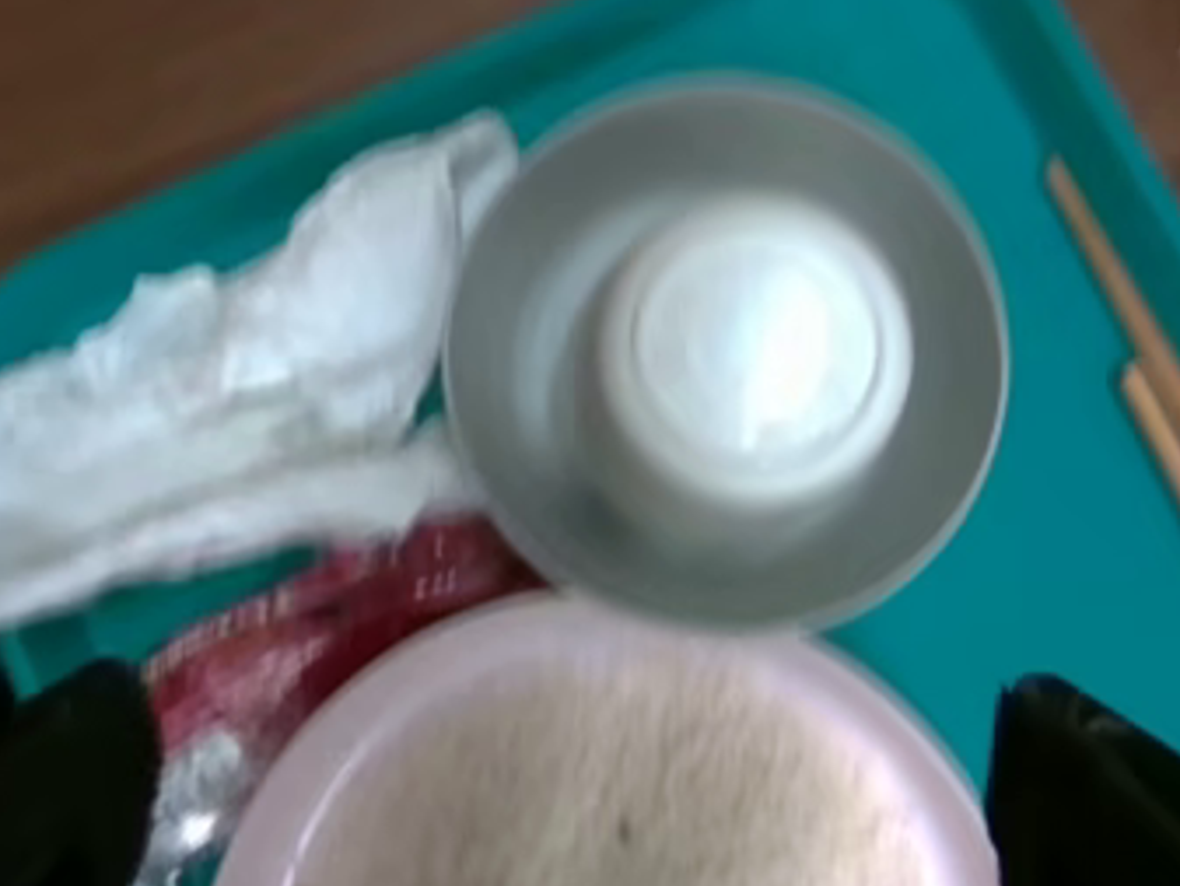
Question: What depth would a depth sensor at the camera report for the small bowl at (649, 527)? Roughly is fine.
Answer: Roughly 9 inches

Question: Does the small bowl at (649, 527) fit in 8 inches of space side to side?
Answer: Yes

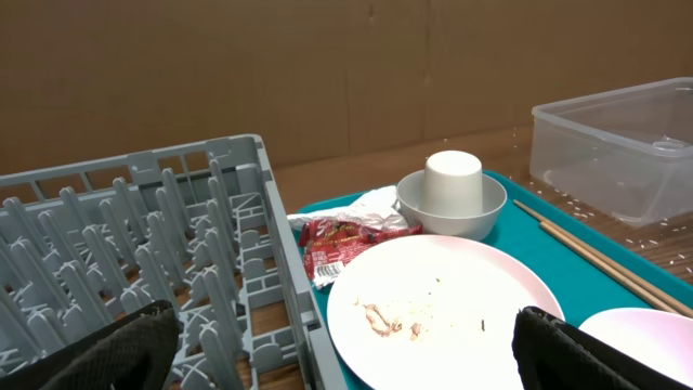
Question: What depth would a depth sensor at the camera report for the small bowl at (470, 228)? Roughly is fine.
Answer: Roughly 14 inches

